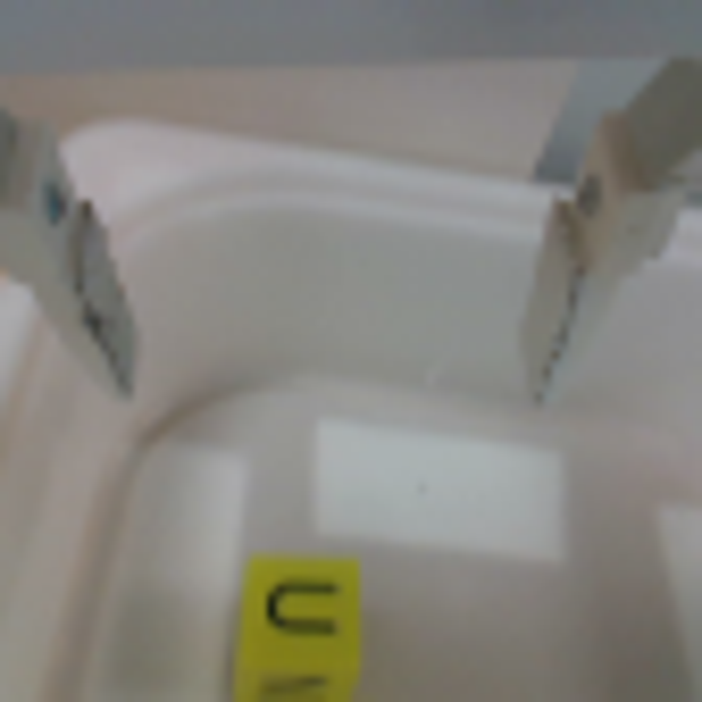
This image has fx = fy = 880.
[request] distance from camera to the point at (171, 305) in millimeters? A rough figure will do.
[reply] About 291 mm
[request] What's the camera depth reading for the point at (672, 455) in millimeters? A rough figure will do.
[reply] About 353 mm
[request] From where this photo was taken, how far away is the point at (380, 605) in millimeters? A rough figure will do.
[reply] About 295 mm
